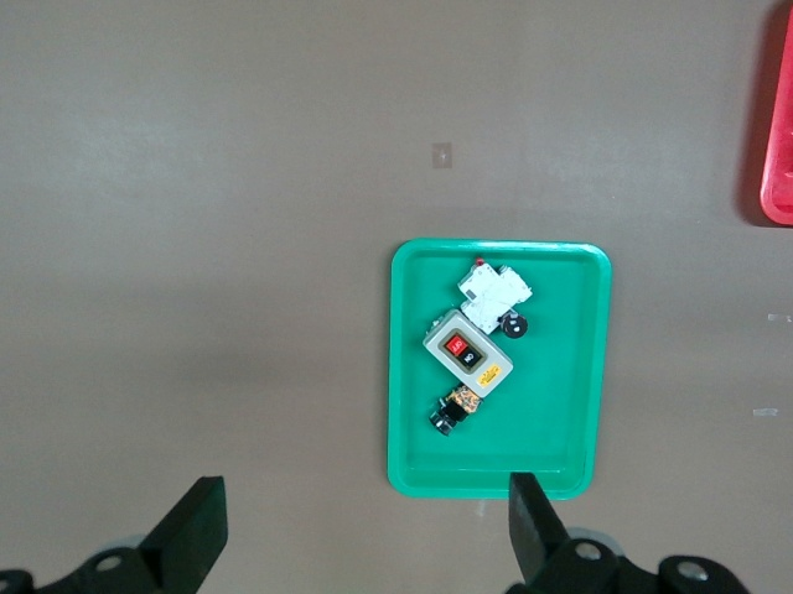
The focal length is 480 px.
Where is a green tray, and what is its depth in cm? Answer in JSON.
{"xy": [535, 426], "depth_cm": 62.7}
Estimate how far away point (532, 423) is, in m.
0.627
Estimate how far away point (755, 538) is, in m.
0.657
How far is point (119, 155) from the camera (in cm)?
57.5
